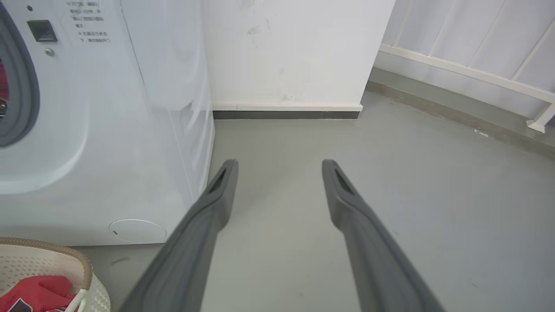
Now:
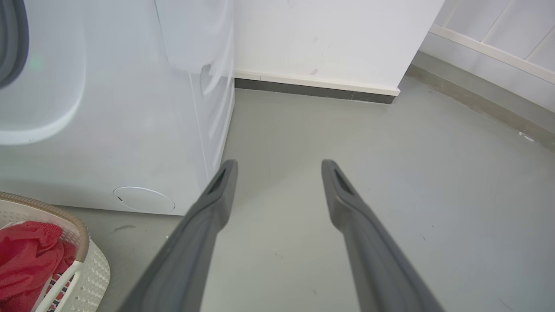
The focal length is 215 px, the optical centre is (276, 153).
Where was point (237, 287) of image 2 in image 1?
[231, 301]
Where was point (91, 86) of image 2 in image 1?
[92, 136]
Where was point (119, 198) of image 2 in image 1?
[115, 232]
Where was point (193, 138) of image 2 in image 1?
[179, 169]
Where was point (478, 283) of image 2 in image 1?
[450, 268]
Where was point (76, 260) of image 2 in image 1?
[82, 288]
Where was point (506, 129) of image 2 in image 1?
[462, 128]
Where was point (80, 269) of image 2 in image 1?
[85, 297]
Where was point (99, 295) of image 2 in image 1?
out of view
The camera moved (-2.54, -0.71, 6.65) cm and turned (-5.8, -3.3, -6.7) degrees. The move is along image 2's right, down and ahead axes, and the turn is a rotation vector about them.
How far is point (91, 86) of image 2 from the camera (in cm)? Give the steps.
In image 1: (92, 136)
Lens distortion: too large to triangulate
Estimated depth ≈ 23.3 cm
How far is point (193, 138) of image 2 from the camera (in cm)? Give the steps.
In image 1: (179, 169)
Lens distortion: small
Corrected for the turn = (179, 169) rotated by (5.8, 3.3, 6.7) degrees = (194, 137)
Parallax in x = 194 - 193 = 1 px, too small to triangulate
Estimated depth ≈ 33.1 cm
